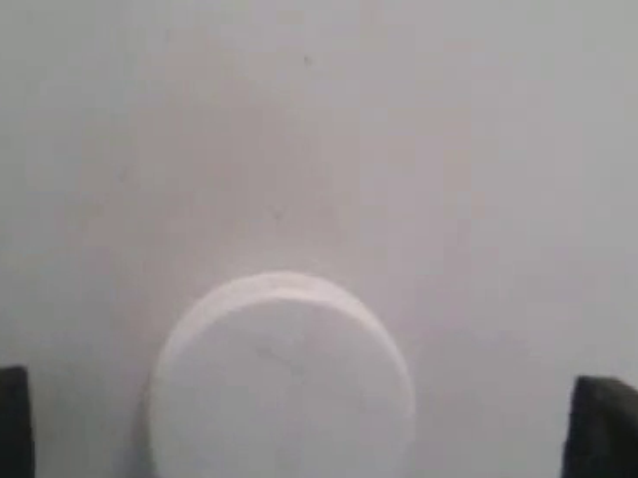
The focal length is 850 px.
Which way should you move, and how far in each direction, so you point directly at the white tray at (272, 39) in millimeters?
Answer:
left by 6 millimetres, then up by 51 millimetres
Shift needed to aim at the white bottle cap, excluding any forward motion in millimeters?
Answer:
left by 4 millimetres, then up by 0 millimetres
